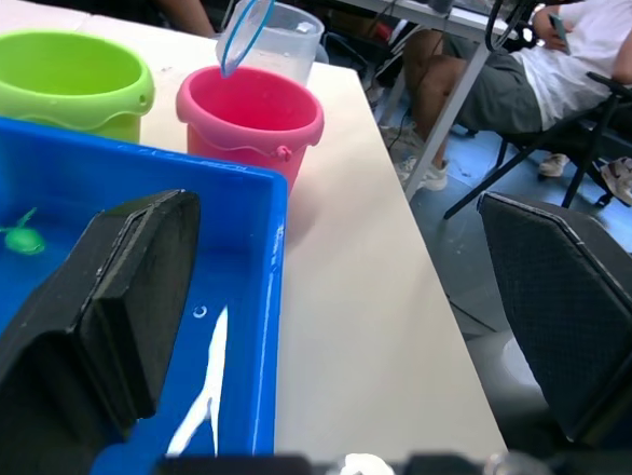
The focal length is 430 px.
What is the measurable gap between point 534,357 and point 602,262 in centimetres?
2.4

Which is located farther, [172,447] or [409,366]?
[409,366]

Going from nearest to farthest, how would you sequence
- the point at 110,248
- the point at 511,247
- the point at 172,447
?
the point at 110,248 → the point at 511,247 → the point at 172,447

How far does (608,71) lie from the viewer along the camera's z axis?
1.294 m

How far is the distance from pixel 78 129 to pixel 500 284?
0.260m

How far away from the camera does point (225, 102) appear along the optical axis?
342 mm

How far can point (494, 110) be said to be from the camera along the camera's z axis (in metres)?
1.327

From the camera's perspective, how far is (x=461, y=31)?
103.9cm

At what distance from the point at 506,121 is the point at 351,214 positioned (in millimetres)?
1171

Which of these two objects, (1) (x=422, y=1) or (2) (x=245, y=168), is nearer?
(2) (x=245, y=168)

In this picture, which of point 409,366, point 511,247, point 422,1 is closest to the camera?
point 511,247

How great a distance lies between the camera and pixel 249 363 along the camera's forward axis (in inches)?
7.87

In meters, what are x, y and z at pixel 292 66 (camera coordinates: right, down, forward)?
(-0.024, -0.176, 0.431)

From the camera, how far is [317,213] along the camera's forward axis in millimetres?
386

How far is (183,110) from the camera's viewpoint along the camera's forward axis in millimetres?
285

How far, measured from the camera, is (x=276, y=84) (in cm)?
34.0

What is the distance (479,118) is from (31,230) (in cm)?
135.2

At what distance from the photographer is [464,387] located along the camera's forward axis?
0.948 feet

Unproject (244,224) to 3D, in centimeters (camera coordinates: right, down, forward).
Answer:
(-4.8, -0.9, 28.4)

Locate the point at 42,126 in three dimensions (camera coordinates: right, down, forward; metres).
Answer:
(-0.162, -0.066, 0.246)

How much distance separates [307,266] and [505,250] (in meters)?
0.252

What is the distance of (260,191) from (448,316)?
0.177m

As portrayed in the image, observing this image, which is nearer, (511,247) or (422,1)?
(511,247)
